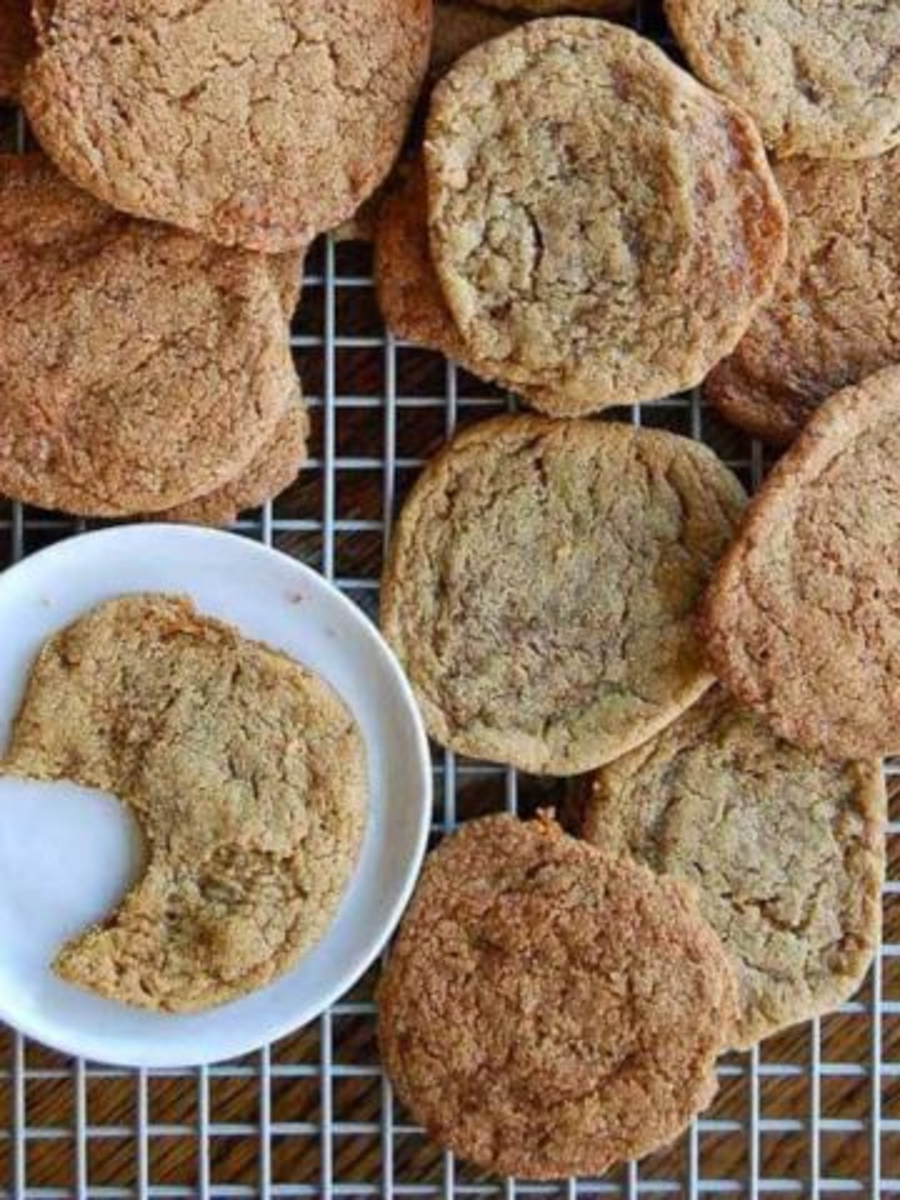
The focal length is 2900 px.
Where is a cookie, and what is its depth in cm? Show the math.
Pixel: (596, 213)
Opposite edges: (511, 33), (676, 388)
Size in pixels = sqrt((676 - 511)^2 + (388 - 33)^2) = 391 px
Actual size ≈ 8.2 cm
Distance = focal length * actual size / size in pixels = 2900 * 8.2 / 391 = 60.8 cm
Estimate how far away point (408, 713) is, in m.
0.61
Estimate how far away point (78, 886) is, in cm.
61.4
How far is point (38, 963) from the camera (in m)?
0.61
